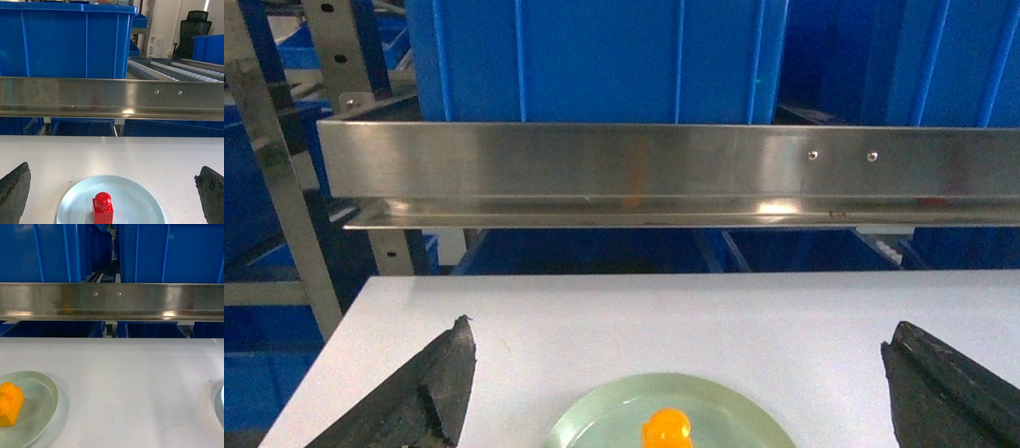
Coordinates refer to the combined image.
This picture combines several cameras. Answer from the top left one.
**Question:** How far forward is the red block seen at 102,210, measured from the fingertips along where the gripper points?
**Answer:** 13.7 cm in the pointing direction.

